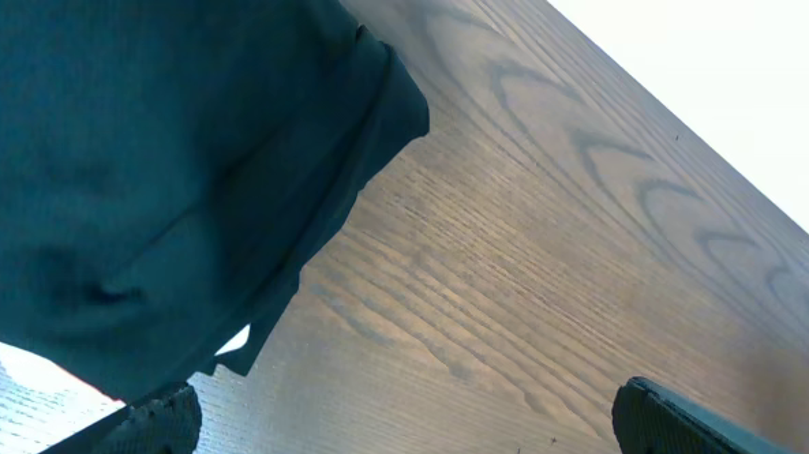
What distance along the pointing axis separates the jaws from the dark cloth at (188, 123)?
12.9 cm

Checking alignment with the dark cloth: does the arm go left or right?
left

